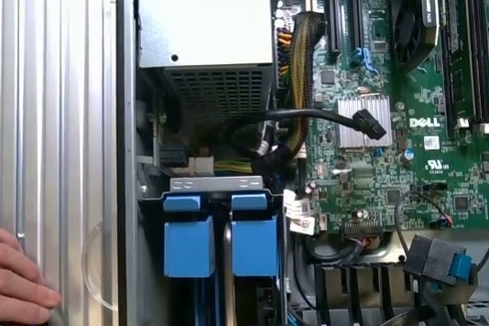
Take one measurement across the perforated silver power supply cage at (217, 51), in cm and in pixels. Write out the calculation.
Real size ~ 6.4 cm
Edges: (139, 51), (274, 51)
Size in pixels = 274 - 139 = 135 px
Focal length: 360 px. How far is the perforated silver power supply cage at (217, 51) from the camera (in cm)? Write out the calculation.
Depth = focal length * real size / size in pixels = 360 * 6.4 / 135 = 17.1 cm
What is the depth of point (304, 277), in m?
0.315
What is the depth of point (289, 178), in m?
0.266
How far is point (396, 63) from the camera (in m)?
0.319
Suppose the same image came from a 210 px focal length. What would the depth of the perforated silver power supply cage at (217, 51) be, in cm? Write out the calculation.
Depth = focal length * real size / size in pixels = 210 * 6.4 / 135 = 10.0 cm
